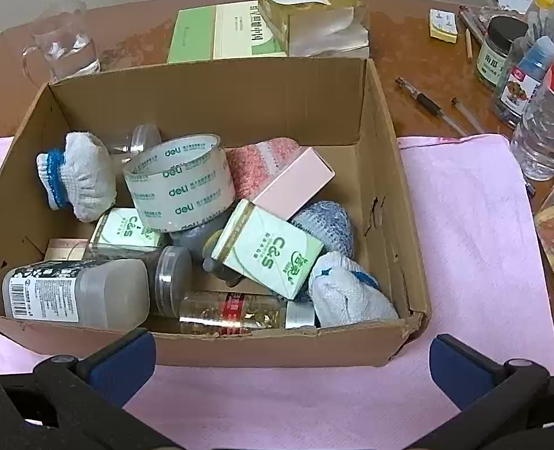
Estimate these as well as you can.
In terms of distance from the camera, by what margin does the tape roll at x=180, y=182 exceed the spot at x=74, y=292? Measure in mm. About 73 mm further away.
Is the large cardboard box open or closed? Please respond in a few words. It is open.
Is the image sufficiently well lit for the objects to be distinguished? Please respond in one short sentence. Yes, the scene is lit well enough for the objects to be distinguished clearly.
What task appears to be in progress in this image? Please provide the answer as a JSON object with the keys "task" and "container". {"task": "picking items from or placing items into a box", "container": "cardboard box"}
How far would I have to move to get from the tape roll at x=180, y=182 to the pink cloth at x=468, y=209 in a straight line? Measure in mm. Roughly 250 mm.
